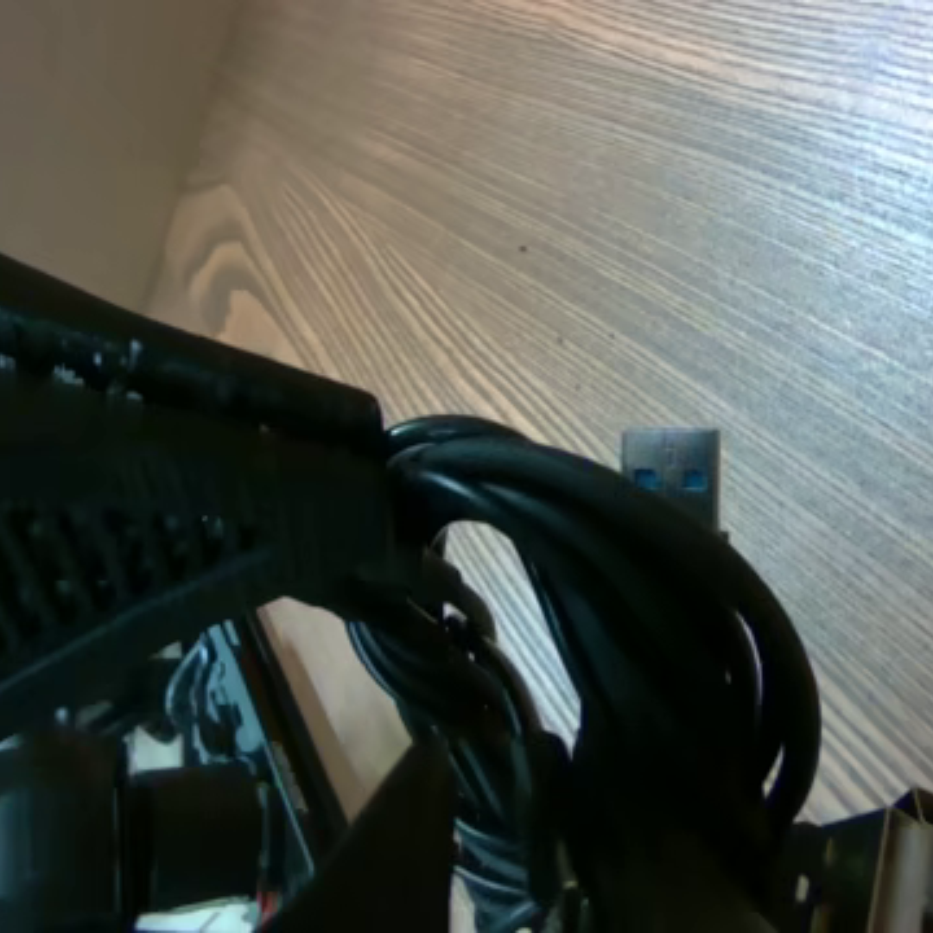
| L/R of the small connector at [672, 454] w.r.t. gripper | right |
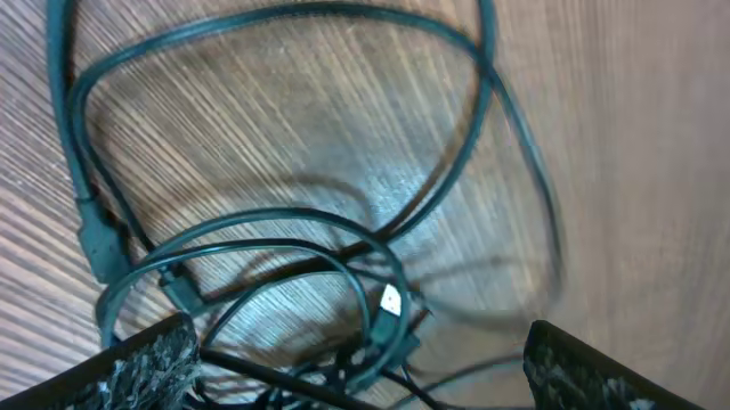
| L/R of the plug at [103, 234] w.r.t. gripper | left |
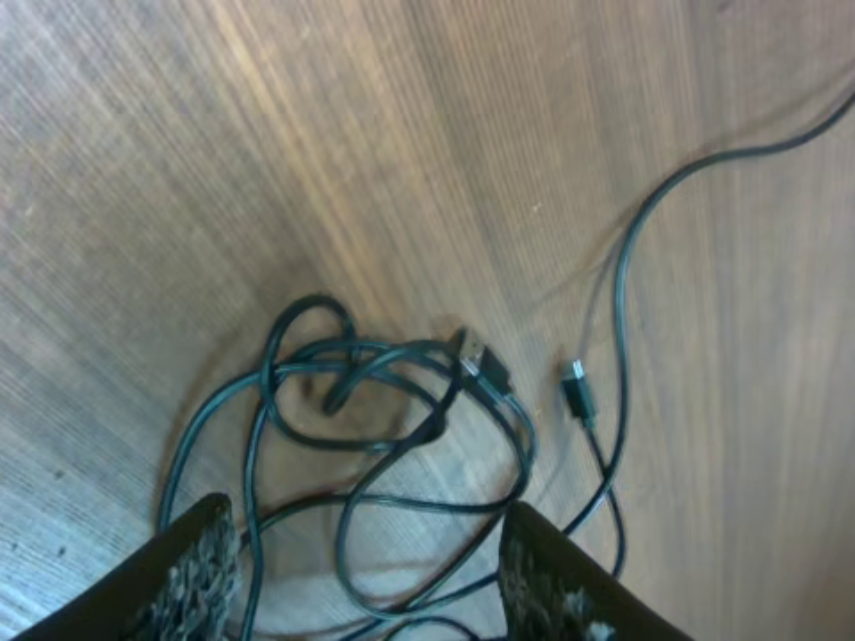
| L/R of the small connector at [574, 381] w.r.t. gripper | right |
